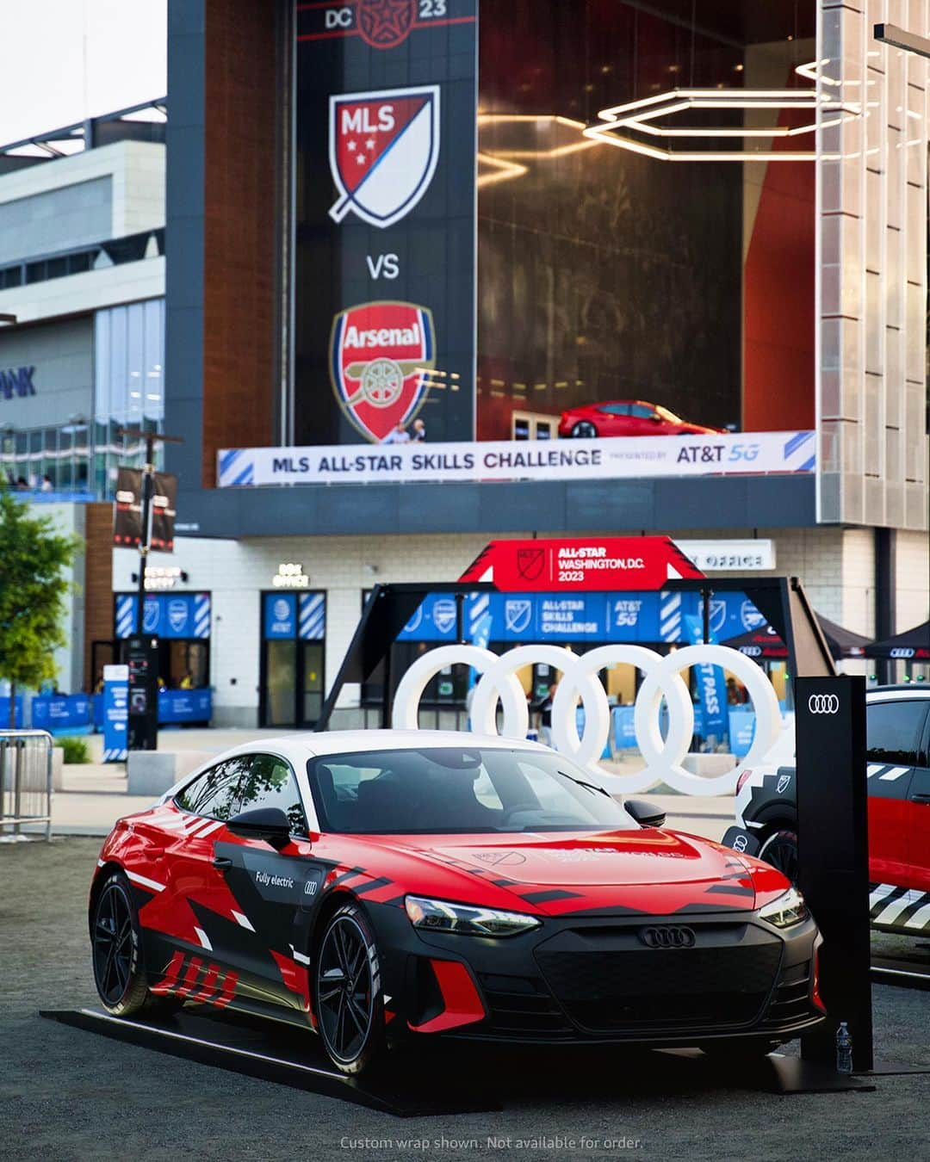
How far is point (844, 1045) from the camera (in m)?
8.102
